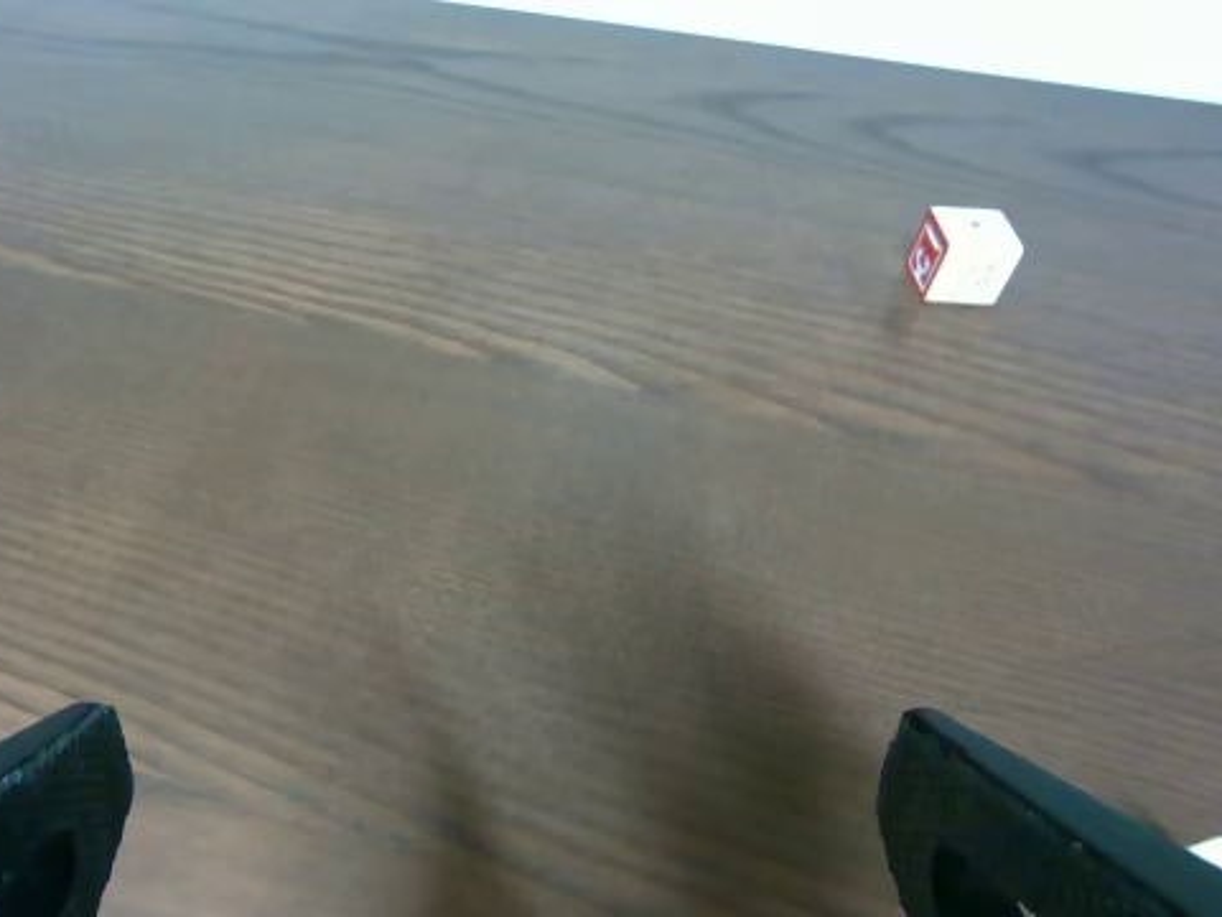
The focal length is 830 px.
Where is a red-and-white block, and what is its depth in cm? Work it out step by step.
Position in the image: (963, 258)
Endpoints: (960, 304), (968, 208)
Apparent span = √((968 - 960)² + (304 - 208)²) = 96 px
Physical span ≈ 4.0 cm
Distance from the camera = focal length × physical span / apparent span = 830 × 4.0 / 96 = 34.6 cm
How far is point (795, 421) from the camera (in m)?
0.304
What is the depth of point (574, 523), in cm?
27.0
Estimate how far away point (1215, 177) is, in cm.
43.2
